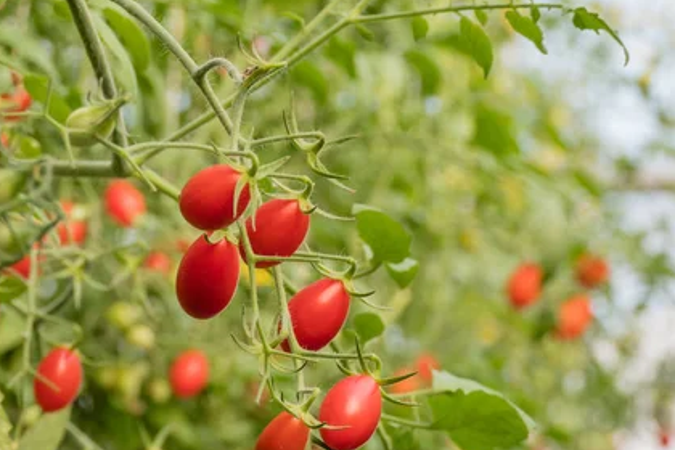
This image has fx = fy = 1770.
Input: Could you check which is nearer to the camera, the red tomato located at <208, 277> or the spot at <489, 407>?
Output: the red tomato located at <208, 277>
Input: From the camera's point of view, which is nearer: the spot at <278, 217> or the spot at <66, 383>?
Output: the spot at <278, 217>
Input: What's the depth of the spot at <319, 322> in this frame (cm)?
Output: 73.0 centimetres
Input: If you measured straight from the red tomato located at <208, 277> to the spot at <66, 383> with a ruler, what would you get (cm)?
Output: 22.3 centimetres
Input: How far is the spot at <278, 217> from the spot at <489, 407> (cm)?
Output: 20.4 centimetres
